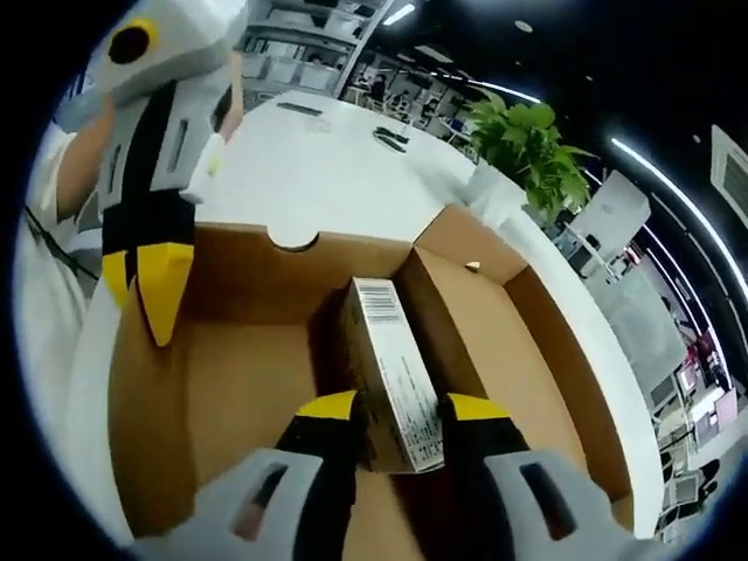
If motion from the plant at 516,137's position to the barcode at 378,298's position continued one more equal step, would it end up to the right or left of the barcode at 378,298?
left
If this photo were flipped horizontally, left to right, would the plant at 516,137 be on the left or right side of the barcode at 378,298?
left
Suppose one were moved onto the camera's line of sight to the other, both keeping their distances. Which of the plant at 516,137 or the barcode at 378,298 would be blocked?
the plant
